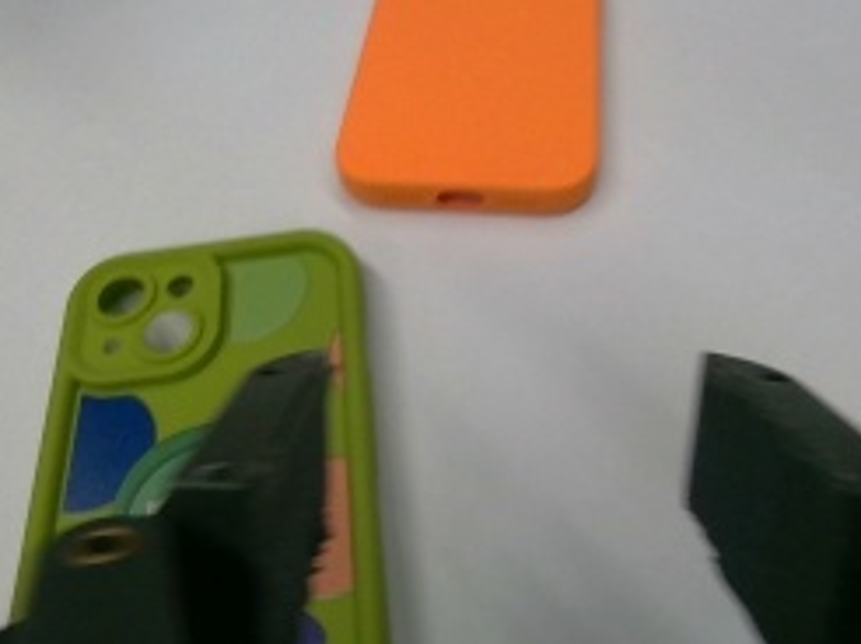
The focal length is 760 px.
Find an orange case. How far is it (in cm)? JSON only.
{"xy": [477, 78], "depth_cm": 23.0}
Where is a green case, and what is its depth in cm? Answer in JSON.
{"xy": [131, 439], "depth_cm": 17.4}
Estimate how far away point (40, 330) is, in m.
0.207
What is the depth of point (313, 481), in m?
0.091
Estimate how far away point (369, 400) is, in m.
0.177
